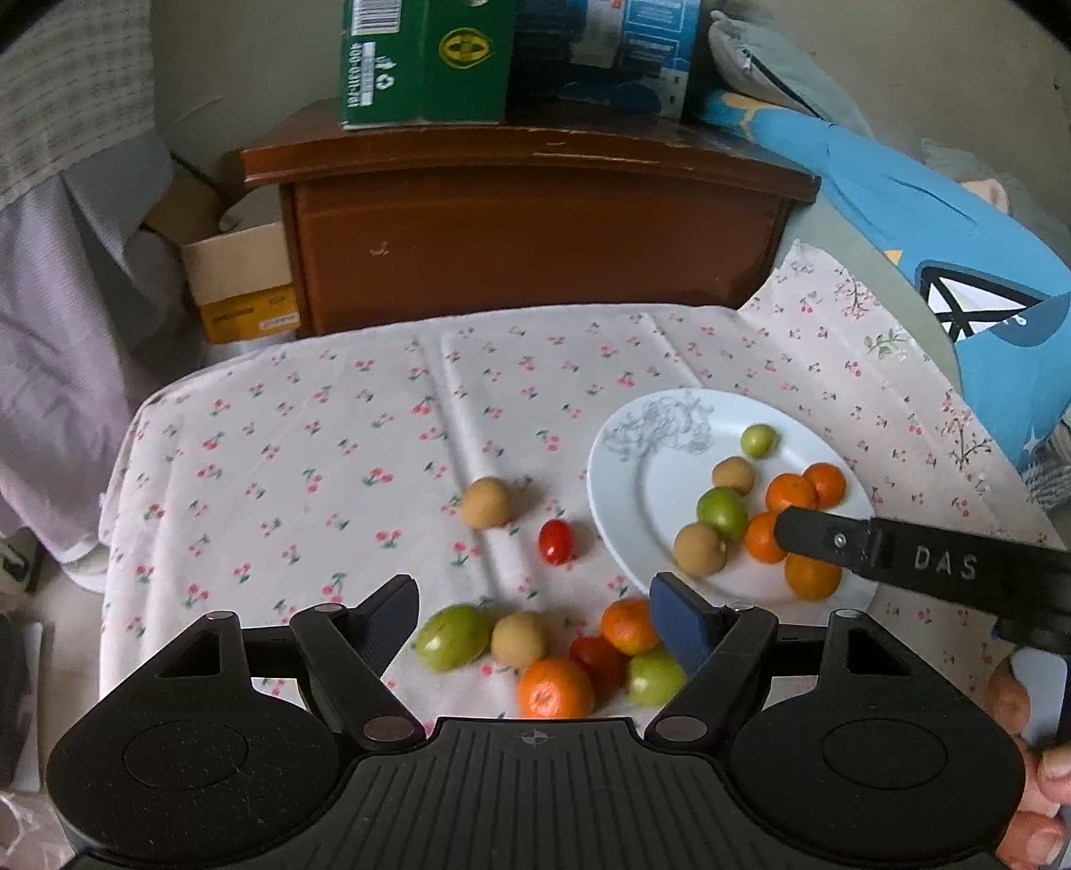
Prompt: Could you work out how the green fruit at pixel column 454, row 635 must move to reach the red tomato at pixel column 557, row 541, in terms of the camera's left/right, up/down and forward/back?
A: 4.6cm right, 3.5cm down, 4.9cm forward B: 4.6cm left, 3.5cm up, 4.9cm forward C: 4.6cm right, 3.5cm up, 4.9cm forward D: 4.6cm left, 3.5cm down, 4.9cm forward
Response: C

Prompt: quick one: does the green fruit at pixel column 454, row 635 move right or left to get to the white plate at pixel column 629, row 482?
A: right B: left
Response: A

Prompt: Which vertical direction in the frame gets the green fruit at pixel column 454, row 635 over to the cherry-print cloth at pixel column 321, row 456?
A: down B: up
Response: B

